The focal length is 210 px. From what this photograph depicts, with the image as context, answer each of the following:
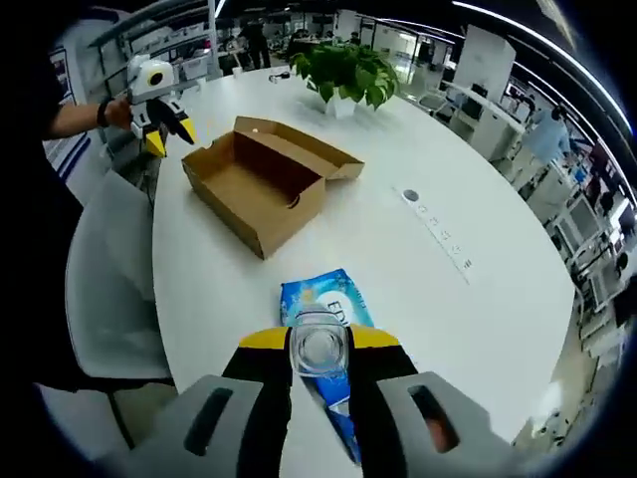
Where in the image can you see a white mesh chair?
[119,269]

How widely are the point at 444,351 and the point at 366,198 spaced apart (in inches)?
13.79

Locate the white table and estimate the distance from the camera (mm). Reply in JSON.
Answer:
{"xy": [478, 199], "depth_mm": 493}

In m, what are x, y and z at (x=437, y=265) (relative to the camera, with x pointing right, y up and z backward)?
(0.234, -0.059, -0.368)

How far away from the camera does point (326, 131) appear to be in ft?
2.008

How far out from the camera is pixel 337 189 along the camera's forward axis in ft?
1.519

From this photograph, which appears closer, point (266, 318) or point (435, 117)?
point (266, 318)

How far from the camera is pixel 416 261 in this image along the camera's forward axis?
37.0 cm

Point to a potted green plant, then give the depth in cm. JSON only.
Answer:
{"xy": [348, 72], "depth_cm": 50.1}

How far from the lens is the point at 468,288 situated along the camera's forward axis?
1.114 feet

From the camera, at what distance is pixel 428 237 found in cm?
40.3

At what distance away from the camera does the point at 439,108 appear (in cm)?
195.6

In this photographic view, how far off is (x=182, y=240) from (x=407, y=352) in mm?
465

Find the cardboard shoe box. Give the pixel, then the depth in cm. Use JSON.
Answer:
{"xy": [261, 189], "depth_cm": 44.6}

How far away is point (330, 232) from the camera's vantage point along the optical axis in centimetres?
39.7

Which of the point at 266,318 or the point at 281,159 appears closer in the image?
the point at 266,318

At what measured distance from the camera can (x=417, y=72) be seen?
11.990ft

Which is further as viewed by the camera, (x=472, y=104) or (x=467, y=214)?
(x=472, y=104)

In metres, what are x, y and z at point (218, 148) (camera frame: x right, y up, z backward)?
(-0.244, 0.210, -0.435)

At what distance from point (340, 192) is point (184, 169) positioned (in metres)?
0.361

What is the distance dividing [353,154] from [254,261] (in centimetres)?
39.1
